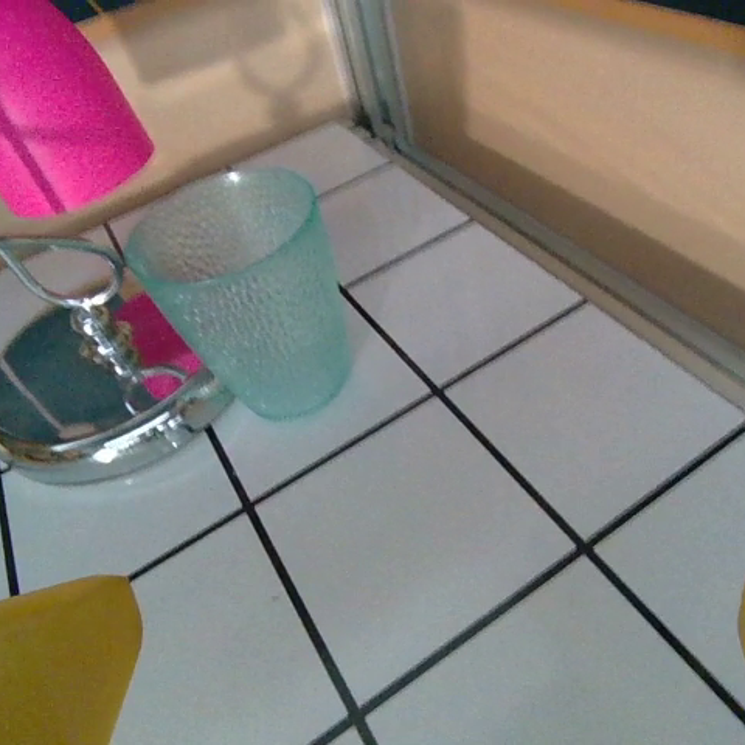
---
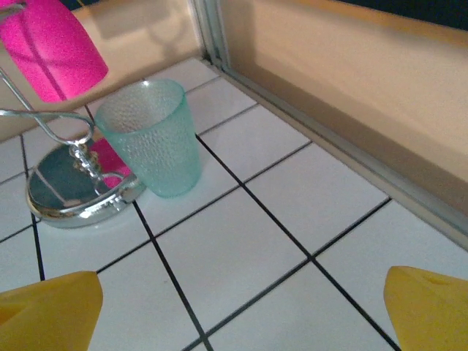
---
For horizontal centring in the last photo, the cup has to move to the right.
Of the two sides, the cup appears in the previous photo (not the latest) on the left.
